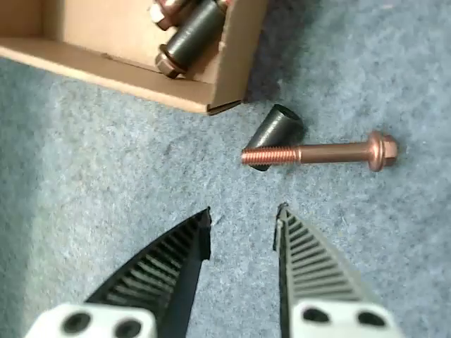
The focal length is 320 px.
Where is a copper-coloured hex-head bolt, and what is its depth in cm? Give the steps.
Location: (379, 151)
Edge pixels: (242, 151), (397, 151)
Apparent span = 397 - 242 = 155 px
Real span ~ 7.4 cm
Distance = focal length * real span / apparent span = 320 * 7.4 / 155 = 15.3 cm
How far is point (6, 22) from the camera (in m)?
0.183
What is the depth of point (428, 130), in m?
0.154
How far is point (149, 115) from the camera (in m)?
0.207
